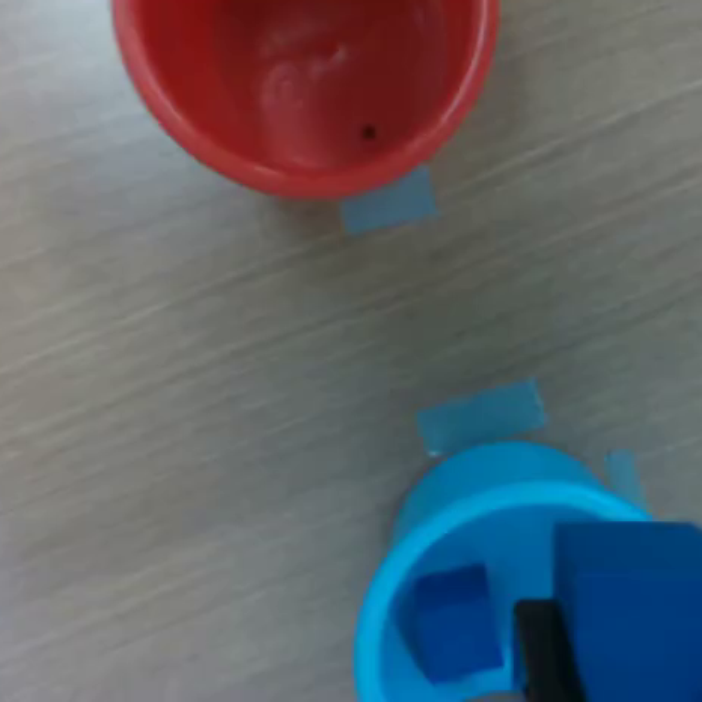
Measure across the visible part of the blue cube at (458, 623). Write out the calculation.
Physical span ~ 3.2 cm
Edge pixels: (405, 635), (494, 616)
Span in the image = sqrt((494 - 405)**2 + (635 - 616)**2) = 91 px
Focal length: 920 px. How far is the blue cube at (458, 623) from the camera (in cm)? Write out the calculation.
Depth = focal length * physical span / span in the image = 920 * 3.2 / 91 = 32.4 cm
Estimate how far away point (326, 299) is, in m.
0.32
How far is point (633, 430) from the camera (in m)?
0.33
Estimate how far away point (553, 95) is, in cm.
30.7
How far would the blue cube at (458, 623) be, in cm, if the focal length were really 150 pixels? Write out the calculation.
Depth = focal length * physical span / span in the image = 150 * 3.2 / 91 = 5.3 cm
